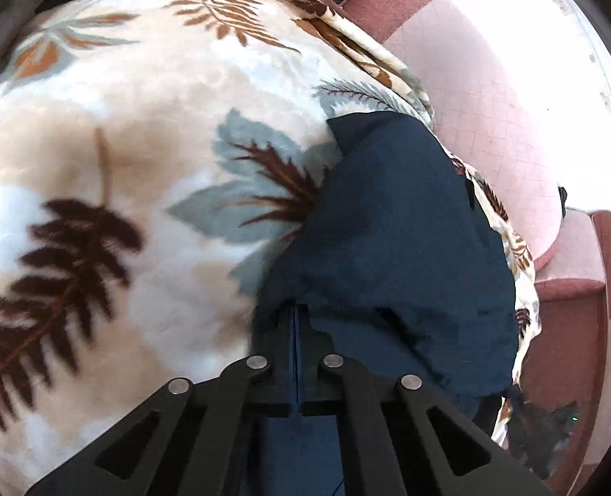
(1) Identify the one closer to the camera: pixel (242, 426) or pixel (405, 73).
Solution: pixel (242, 426)
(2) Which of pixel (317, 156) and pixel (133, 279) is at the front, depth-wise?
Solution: pixel (133, 279)
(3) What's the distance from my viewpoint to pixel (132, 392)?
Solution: 7.2cm
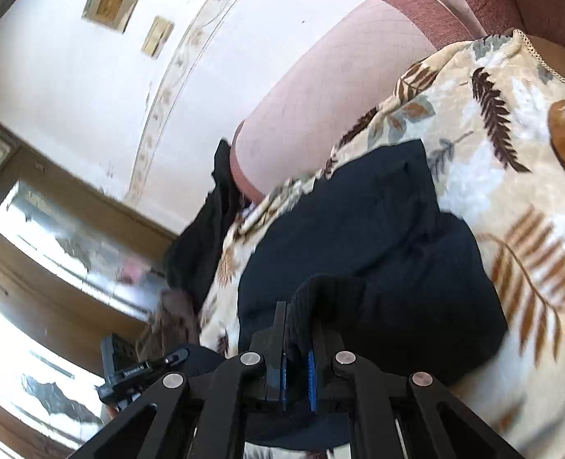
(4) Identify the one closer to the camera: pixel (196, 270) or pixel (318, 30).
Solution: pixel (318, 30)
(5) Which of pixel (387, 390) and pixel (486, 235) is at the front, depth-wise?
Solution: pixel (387, 390)
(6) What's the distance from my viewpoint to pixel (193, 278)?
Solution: 83.4cm
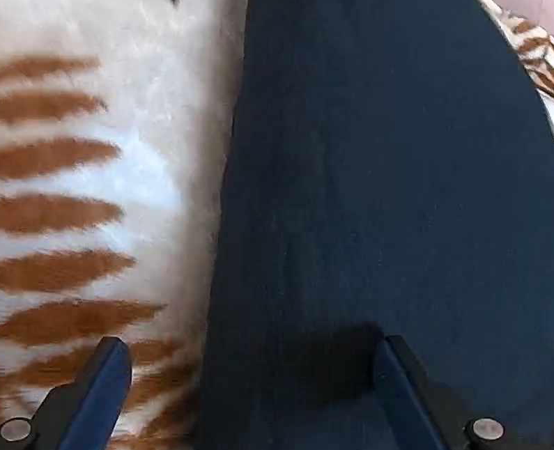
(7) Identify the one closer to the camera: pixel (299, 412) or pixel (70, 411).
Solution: pixel (70, 411)
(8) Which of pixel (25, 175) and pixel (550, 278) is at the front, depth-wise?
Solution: pixel (25, 175)
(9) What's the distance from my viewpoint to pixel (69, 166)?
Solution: 12.4cm
